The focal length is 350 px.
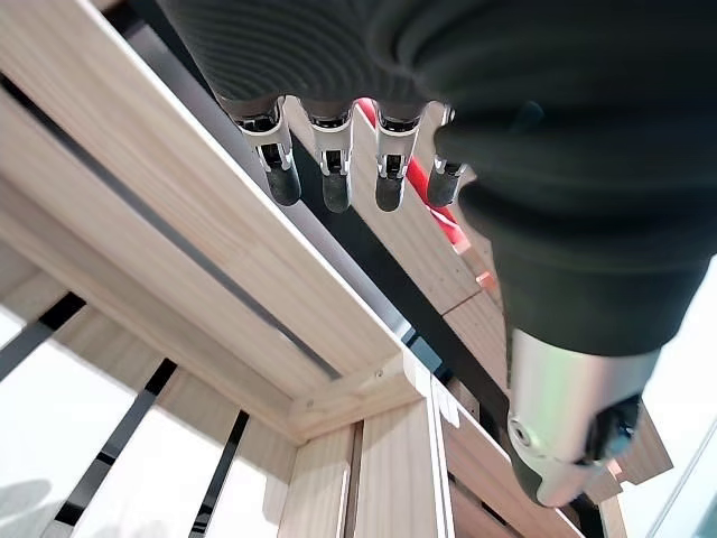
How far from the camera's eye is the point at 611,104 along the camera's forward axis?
0.149 ft

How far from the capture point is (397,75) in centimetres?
6.7

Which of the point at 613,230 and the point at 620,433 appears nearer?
the point at 613,230

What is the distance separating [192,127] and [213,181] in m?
0.04

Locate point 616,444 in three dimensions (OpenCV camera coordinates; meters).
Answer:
(0.057, 0.035, 0.080)

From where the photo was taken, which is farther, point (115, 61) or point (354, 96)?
point (115, 61)

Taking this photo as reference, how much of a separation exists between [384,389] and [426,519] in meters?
0.11

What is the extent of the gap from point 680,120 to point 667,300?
0.03 m

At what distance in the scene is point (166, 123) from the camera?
0.22 metres

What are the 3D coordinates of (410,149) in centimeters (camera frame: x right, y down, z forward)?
(2.0, -6.5, 16.2)

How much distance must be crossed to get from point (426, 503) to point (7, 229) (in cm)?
37.3

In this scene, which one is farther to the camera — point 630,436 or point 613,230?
point 630,436

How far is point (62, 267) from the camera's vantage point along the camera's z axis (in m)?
0.28

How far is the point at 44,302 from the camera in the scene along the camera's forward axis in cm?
26.4

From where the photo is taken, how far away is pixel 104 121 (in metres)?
0.23

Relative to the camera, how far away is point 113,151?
0.782 feet

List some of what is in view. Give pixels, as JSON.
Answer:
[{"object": "wooden shelf", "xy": [224, 270]}]

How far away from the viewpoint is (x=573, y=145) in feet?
0.16
